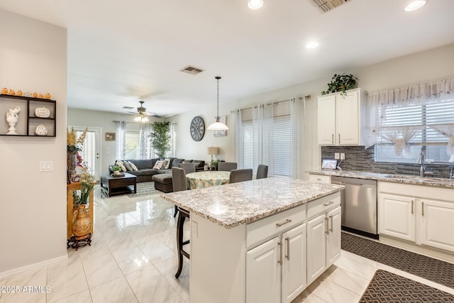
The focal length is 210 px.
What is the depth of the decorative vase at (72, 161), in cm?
280.7
